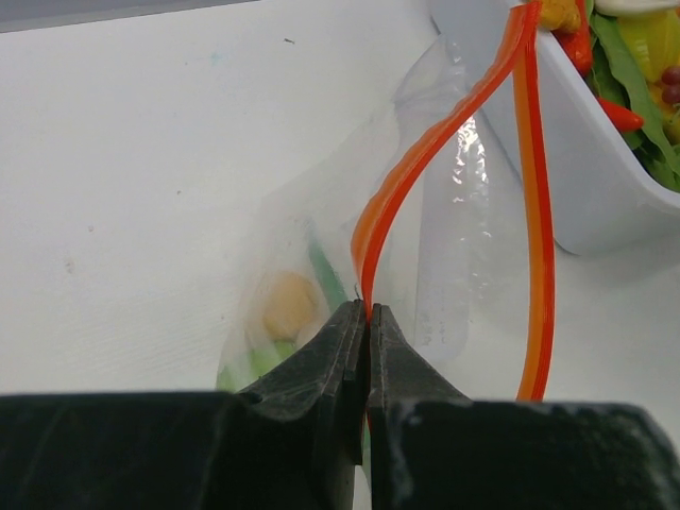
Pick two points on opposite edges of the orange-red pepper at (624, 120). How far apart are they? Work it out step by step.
True size ≈ 3.3 cm
Endpoints: (602, 107), (638, 129)
Size in the image = sqrt((638 - 602)^2 + (129 - 107)^2) = 42 px
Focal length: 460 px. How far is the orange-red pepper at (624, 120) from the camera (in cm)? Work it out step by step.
Distance from the camera = focal length * true size / size in the image = 460 * 3.3 / 42 = 36.1 cm
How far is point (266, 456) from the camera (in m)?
0.045
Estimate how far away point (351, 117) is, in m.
0.485
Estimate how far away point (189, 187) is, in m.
0.413
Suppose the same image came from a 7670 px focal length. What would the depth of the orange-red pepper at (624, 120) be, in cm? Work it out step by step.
Distance from the camera = focal length * true size / size in the image = 7670 * 3.3 / 42 = 602.6 cm
